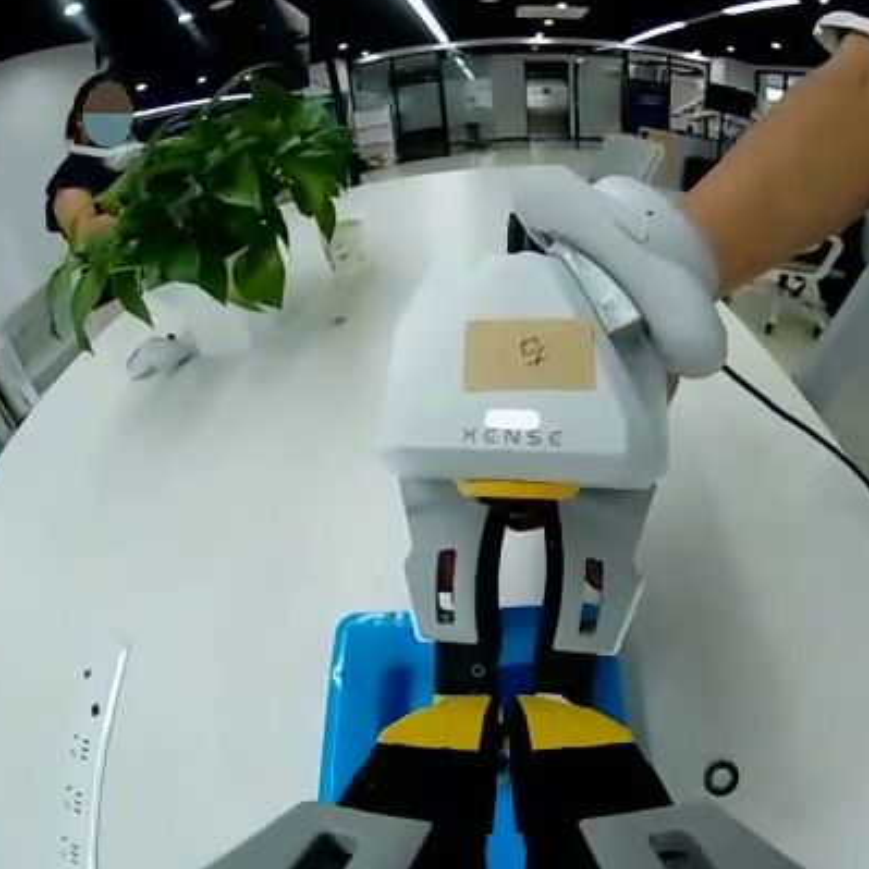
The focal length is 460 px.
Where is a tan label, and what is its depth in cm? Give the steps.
Position in the image: (508, 356)
Edge pixels: (464, 355), (593, 355)
Apparent size = 593 − 464 = 129 px
Real size ≈ 2.5 cm
Distance from the camera = focal length × real size / apparent size = 460 × 2.5 / 129 = 8.9 cm
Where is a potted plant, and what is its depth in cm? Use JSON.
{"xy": [194, 205], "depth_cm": 30.2}
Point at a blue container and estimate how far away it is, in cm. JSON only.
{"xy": [384, 667], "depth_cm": 21.9}
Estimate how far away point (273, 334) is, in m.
0.519
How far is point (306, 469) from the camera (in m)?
0.342
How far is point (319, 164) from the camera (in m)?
0.362
